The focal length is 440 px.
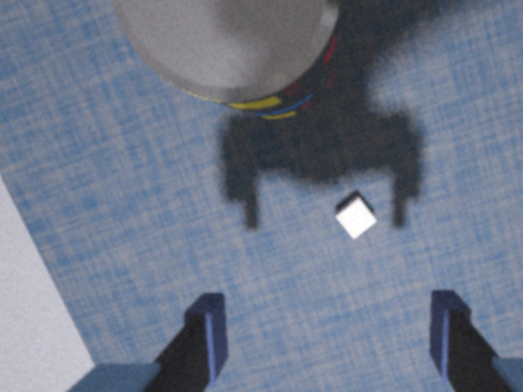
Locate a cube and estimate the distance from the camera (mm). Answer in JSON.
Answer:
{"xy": [355, 217], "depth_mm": 240}

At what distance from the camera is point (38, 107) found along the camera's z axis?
27.9 cm

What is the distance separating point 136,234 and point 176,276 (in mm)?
34

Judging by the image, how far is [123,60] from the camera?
0.880 feet

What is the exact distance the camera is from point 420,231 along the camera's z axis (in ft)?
0.82

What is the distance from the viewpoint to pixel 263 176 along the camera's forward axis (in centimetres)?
26.3

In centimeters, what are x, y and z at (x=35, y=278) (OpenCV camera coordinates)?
(-59.3, 22.9, 127.5)

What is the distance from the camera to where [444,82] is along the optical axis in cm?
24.0

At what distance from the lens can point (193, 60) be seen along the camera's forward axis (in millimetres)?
151

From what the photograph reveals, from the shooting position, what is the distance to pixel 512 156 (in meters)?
0.24

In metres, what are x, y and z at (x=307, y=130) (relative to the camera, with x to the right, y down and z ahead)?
(0.028, -0.036, 0.256)

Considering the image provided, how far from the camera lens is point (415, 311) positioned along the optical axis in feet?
0.84
